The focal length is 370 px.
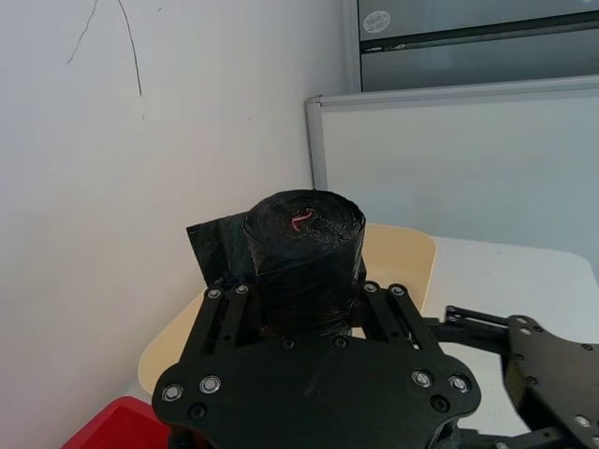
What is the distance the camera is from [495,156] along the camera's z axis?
2.183 feet

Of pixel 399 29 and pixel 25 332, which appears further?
pixel 399 29

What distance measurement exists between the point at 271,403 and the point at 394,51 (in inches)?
40.05

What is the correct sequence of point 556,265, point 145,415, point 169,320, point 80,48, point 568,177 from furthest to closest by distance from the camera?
point 568,177 > point 556,265 > point 169,320 > point 80,48 > point 145,415

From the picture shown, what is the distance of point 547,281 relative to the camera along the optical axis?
53.4 cm

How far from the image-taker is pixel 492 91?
62.0 centimetres

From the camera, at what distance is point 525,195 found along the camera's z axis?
67.3cm

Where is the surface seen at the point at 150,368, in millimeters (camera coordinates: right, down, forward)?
(-149, 138, 364)

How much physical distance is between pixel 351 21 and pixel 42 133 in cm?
84.0

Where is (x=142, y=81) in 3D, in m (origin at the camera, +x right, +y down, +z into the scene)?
(-0.182, -0.170, 0.424)

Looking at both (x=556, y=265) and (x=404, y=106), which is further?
(x=404, y=106)

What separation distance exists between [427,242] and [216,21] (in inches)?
17.33

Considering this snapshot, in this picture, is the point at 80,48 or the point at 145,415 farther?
the point at 80,48

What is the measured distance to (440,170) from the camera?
2.350ft

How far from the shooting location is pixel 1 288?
313 millimetres

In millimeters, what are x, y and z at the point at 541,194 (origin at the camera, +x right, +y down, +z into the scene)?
(437, -63, 662)

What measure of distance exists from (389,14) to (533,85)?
18.11 inches

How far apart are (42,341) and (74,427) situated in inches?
4.30

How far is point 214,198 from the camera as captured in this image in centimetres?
55.8

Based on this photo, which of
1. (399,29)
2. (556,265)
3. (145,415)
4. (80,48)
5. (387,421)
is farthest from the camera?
(399,29)

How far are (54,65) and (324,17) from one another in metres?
0.671

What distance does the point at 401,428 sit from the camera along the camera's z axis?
88 millimetres

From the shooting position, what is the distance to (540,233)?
69.2 centimetres
